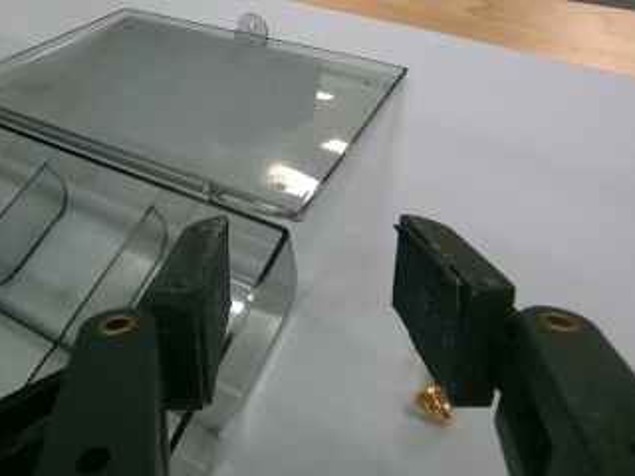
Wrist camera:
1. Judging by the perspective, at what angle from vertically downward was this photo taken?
Approximately 29°.
